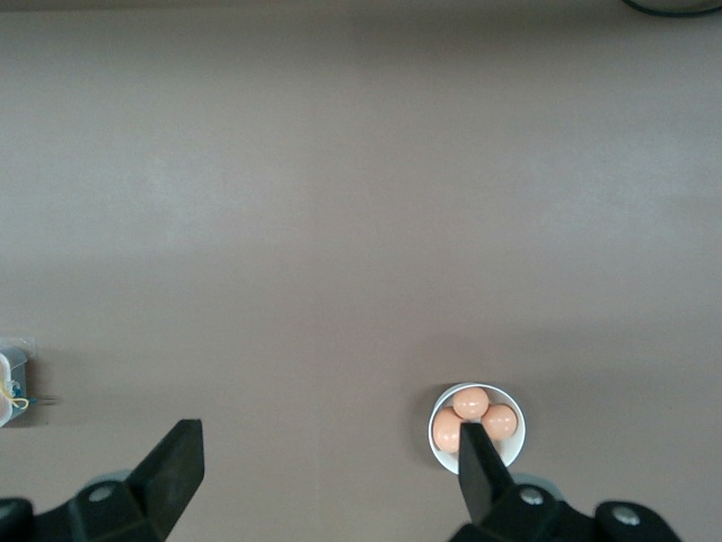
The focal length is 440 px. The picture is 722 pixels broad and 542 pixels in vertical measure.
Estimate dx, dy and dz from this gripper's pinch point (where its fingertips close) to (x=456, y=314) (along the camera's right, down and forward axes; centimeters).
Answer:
(13.1, -0.6, 40.2)

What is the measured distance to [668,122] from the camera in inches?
21.46

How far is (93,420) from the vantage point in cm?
58.4

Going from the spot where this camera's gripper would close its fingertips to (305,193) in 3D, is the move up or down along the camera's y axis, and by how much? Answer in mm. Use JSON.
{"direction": "up", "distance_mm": 161}

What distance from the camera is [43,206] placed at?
0.564 metres

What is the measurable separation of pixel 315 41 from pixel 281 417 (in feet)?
1.593

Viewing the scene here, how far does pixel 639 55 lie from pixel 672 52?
0.041 meters

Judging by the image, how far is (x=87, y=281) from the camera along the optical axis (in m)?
0.571

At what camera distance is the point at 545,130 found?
1.797 ft

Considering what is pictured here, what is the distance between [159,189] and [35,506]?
465 millimetres

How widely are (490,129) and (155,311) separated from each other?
1.615ft

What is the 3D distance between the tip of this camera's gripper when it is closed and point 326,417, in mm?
436

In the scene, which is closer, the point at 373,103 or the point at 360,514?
the point at 373,103

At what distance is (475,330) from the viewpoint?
0.567m

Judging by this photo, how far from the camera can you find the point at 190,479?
0.456ft

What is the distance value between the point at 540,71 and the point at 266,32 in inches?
13.68

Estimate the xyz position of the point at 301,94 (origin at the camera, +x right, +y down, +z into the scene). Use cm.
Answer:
(-7.8, -22.5, 54.9)

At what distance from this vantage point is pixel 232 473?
1.920 ft

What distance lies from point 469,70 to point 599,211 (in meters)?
0.243

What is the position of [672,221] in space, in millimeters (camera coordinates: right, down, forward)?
(396, -65, 554)

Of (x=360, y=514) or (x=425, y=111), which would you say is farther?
(x=360, y=514)

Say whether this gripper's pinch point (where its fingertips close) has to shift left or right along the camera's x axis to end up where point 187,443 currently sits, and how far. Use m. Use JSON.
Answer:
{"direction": "left", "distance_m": 0.044}

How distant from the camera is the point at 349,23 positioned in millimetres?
542

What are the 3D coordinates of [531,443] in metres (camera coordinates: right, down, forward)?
(0.223, 0.226, 0.576)
